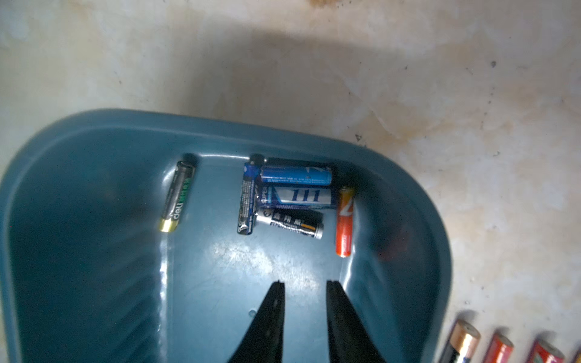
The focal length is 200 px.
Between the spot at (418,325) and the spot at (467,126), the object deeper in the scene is the spot at (467,126).
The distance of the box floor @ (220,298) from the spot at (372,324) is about ten centimetres.
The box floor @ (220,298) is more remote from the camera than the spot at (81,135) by eight centimetres.
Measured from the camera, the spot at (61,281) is nine centimetres away.
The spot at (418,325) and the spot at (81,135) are fourteen centimetres apart.
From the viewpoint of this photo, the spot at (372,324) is twelve centimetres away.
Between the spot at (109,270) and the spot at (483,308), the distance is twenty-five centimetres.
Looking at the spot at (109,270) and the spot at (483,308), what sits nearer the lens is the spot at (109,270).
